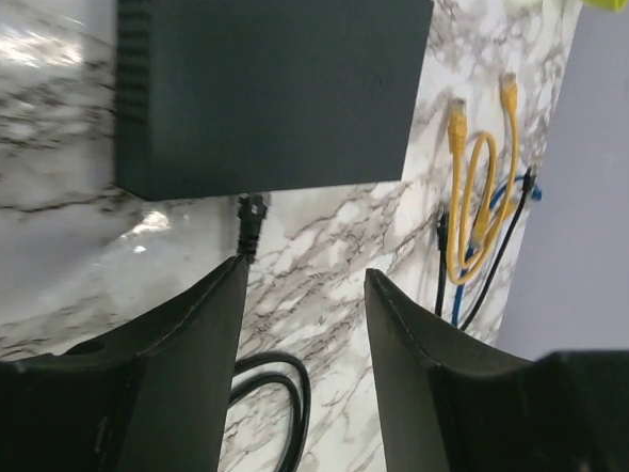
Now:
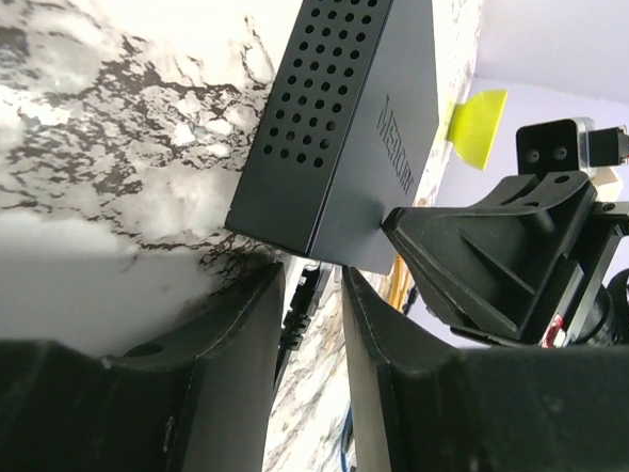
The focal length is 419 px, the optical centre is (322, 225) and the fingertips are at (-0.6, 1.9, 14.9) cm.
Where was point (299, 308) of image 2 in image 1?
[243, 228]
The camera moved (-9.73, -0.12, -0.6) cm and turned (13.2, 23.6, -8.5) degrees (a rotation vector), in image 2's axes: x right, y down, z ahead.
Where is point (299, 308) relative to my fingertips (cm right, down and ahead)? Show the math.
Match in image 1: (243, 228)
Lens distortion: small
With the camera's turn undone = (243, 228) rotated by (-13.2, -23.6, 8.5) degrees = (23, 308)
Disparity in x = 23 - 299 = -276 px
Pixels from centre = 23 - 322 = -299 px
Depth = (focal length × move right - pixels from centre × move ahead) / disparity = (419 × (-9.73) - (-299) × (-0.6)) / (-276) = (-4076.87 - 179.4) / (-276) = -4256.27 / (-276) = 15.4 cm
Right of the camera = (x - centre x) × depth / focal length = (299 - 322) × 15.4 / 419 = -0.8 cm
Down from the camera = (y - centre y) × depth / focal length = (308 - 225) × 15.4 / 419 = 3.1 cm
From the fingertips = (right, down, depth) - fingertips = (-0.8, 3.1, 15.4) - (-0.6, 1.9, 14.9) = (-0.2, 1.2, 0.5) cm
Is that point where the fingertips would close? maybe
